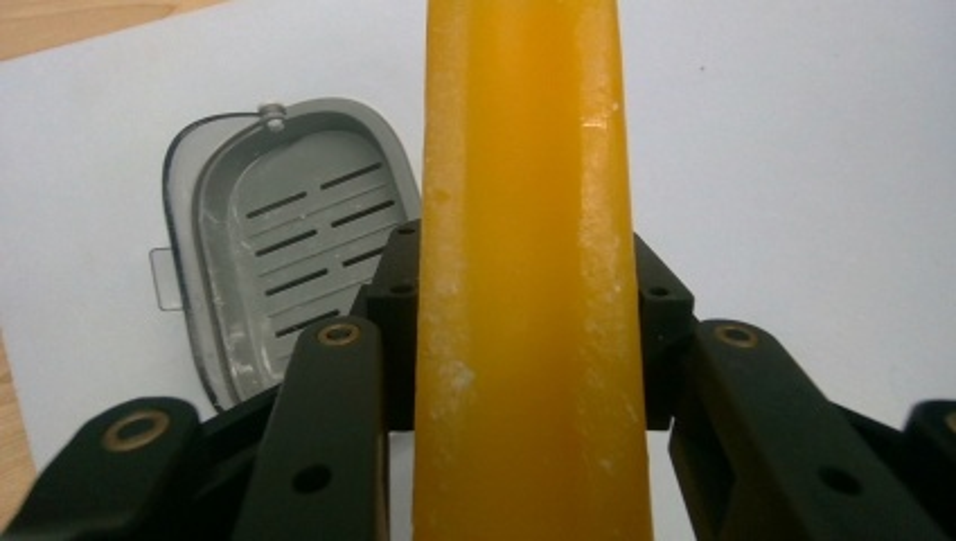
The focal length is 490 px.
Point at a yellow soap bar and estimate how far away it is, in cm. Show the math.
Position in the image: (528, 400)
Edge pixels: (422, 270), (634, 270)
Span in the image = 634 − 422 = 212 px
Real span ≈ 3.3 cm
Distance = focal length × real span / span in the image = 490 × 3.3 / 212 = 7.6 cm
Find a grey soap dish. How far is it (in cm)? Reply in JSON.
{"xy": [289, 192], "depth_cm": 19.0}
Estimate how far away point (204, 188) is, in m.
0.179
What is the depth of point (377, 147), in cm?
18.5
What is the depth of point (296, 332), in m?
0.179
